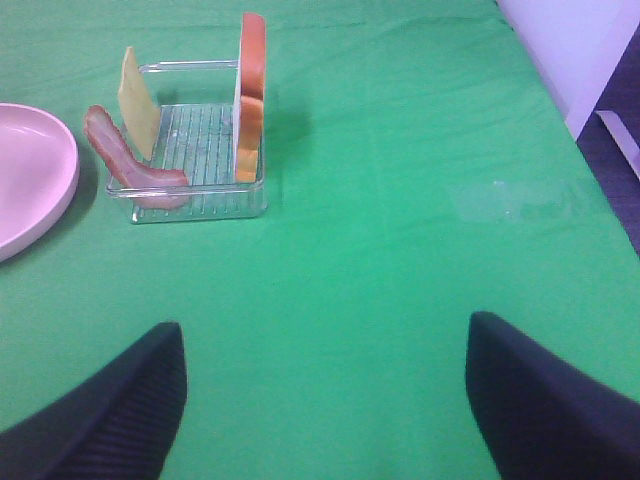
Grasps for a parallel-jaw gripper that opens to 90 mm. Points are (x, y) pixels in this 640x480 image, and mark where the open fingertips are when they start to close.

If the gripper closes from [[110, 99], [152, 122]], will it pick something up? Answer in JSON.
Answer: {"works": true}

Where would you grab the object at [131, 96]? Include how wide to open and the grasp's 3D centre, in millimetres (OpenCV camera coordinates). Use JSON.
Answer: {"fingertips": [[106, 97], [160, 95]], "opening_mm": 52, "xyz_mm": [-184, -124, 498]}

